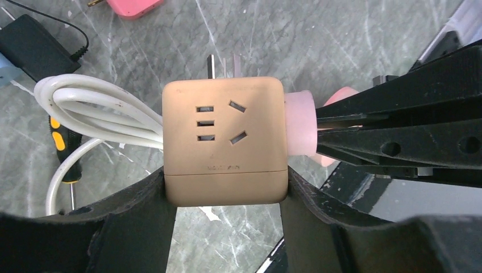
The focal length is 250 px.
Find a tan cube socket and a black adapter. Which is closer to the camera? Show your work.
Tan cube socket: at (226, 153), depth ≈ 10.5 cm
Black adapter: at (30, 48), depth ≈ 19.8 cm
Depths: 10.5 < 19.8
Answer: tan cube socket
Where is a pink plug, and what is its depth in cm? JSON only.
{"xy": [133, 12], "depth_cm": 22.9}
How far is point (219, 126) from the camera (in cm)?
10.7
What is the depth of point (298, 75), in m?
0.322
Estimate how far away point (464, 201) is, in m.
0.523
